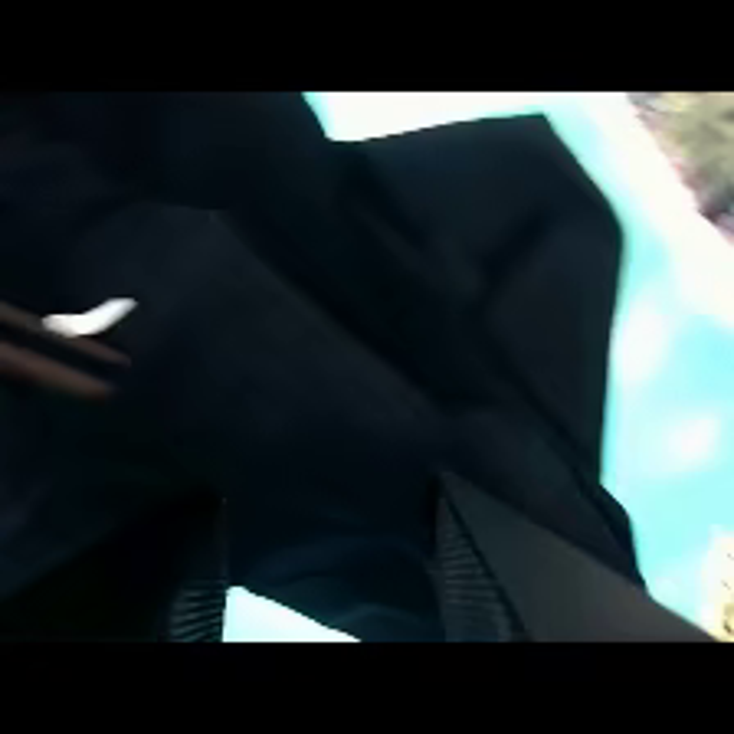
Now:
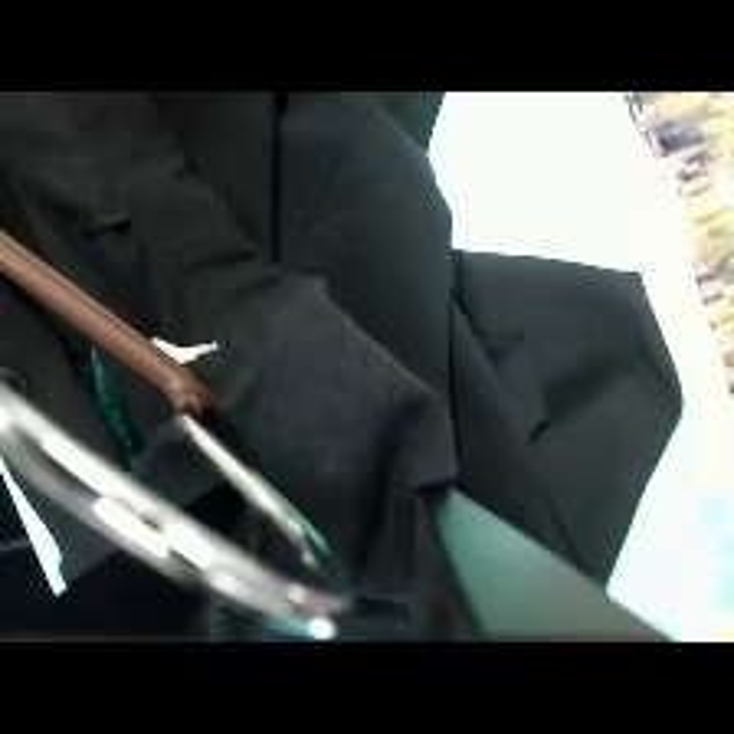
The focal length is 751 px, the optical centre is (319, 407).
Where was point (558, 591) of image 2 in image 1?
on the gripper
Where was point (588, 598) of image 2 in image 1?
on the gripper
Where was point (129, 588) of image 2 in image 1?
on the gripper
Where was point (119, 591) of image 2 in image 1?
on the gripper
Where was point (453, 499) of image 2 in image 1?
on the gripper
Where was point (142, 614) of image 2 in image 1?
on the gripper
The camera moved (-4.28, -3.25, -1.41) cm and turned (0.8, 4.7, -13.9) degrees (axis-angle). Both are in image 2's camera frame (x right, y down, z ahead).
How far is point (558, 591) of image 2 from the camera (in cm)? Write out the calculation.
Same point in image 1: it moves with the camera, so can't triangulate
Depth ≈ 10.7 cm
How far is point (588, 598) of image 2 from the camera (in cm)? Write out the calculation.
Same point in image 1: it moves with the camera, so can't triangulate
Depth ≈ 10.6 cm
